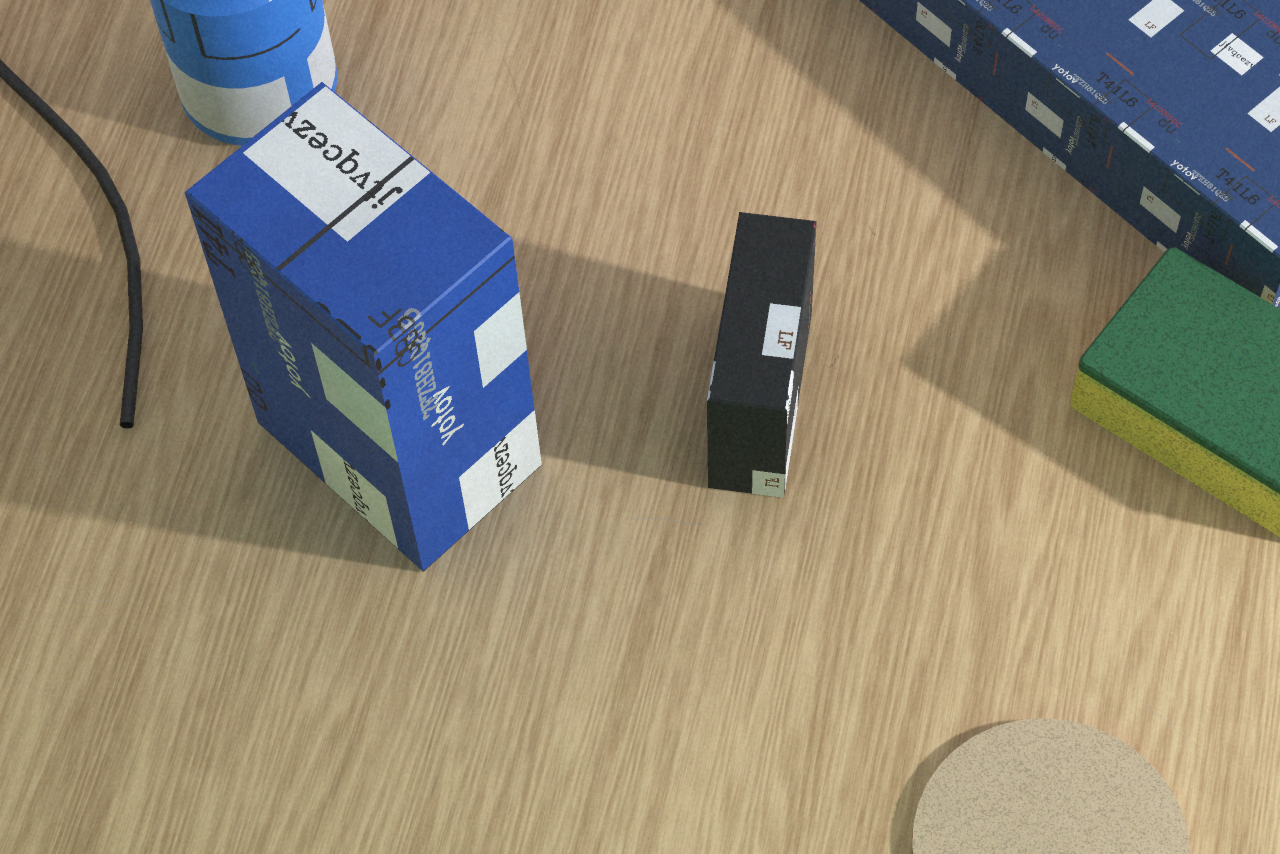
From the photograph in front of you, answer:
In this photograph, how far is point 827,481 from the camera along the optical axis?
3.269 ft

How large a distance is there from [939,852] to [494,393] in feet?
0.733

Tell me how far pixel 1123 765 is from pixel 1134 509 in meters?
0.105

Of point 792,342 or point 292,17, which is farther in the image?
point 292,17

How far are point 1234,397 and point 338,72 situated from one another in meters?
0.391

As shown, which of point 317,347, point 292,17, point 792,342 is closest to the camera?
point 317,347

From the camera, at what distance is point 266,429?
101.2 centimetres

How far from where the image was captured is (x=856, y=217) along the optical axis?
1.054m

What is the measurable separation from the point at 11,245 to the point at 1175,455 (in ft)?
1.526

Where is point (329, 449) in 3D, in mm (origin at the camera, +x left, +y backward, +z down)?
(113, -963, 8)

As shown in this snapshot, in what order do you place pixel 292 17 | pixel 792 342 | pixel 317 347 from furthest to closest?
pixel 292 17
pixel 792 342
pixel 317 347

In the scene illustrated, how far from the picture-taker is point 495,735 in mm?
950

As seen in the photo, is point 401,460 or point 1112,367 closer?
point 401,460

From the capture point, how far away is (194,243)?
41.61 inches

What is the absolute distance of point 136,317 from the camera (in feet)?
3.394

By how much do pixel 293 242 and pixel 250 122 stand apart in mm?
206

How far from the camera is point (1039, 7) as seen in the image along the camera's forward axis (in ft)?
3.405

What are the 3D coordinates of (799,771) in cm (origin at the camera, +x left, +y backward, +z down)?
(-5.7, -94.0, 12.3)

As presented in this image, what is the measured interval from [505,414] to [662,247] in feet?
0.440

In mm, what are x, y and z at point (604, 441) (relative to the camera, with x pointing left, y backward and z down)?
(14, -1008, 6)

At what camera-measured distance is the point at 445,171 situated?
107.0cm

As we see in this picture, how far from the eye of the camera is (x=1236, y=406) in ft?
3.175
